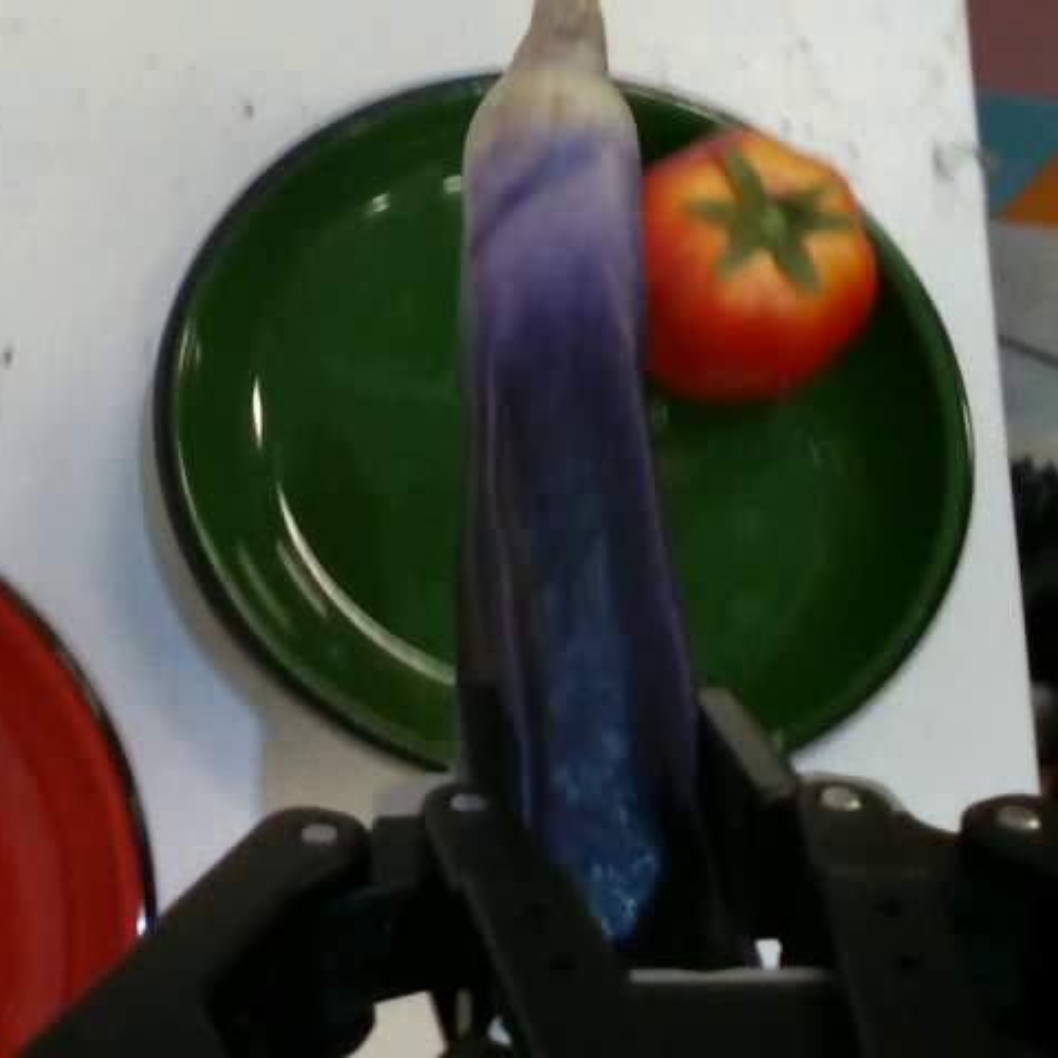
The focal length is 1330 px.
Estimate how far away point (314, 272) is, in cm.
39.9
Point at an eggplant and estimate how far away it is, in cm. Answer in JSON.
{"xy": [565, 510], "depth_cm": 17.0}
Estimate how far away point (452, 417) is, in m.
0.395
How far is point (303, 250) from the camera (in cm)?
39.6
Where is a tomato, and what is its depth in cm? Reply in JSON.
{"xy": [763, 263], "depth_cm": 35.4}
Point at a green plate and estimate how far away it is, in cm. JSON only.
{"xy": [311, 486], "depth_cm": 38.3}
